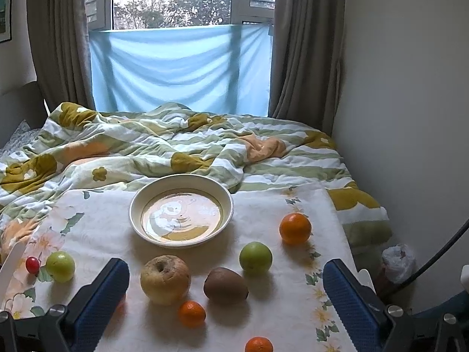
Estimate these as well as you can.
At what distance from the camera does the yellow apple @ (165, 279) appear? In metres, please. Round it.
The camera sees the yellow apple @ (165, 279) at a depth of 0.28 m.
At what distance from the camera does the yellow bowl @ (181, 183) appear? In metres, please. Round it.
The camera sees the yellow bowl @ (181, 183) at a depth of 0.50 m.
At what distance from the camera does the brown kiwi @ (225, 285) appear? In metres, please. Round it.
The camera sees the brown kiwi @ (225, 285) at a depth of 0.30 m.
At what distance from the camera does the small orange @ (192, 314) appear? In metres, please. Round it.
The camera sees the small orange @ (192, 314) at a depth of 0.27 m.
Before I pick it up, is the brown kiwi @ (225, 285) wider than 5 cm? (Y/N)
Y.
